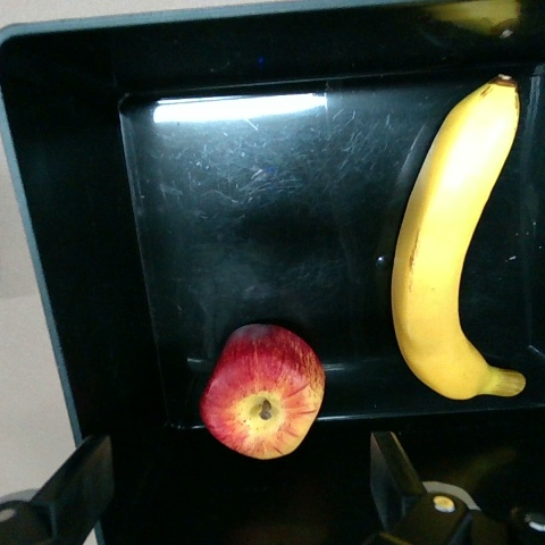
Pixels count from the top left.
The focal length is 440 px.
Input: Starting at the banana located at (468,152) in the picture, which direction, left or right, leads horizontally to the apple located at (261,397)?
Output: left
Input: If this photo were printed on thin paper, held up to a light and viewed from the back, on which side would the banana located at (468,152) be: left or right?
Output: left
